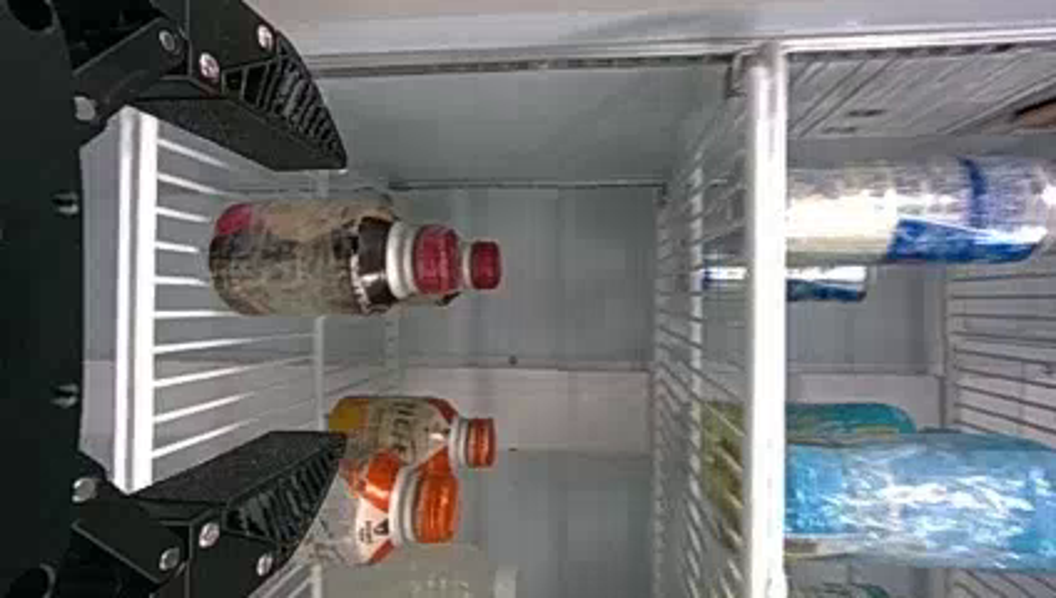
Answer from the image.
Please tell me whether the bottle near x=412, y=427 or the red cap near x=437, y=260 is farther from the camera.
bottle
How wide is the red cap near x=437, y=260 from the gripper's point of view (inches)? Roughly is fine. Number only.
1
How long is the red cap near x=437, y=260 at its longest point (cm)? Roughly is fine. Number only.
4
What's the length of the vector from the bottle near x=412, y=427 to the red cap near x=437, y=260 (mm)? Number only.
175
